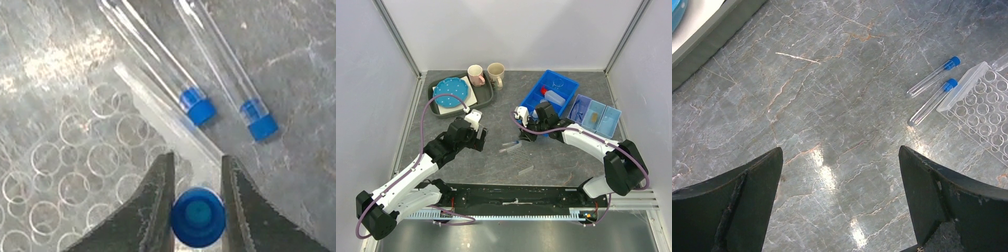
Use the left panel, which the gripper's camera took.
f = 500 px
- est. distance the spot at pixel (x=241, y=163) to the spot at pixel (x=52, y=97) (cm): 10
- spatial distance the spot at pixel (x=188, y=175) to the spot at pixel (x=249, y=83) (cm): 5
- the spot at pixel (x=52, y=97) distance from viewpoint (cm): 26
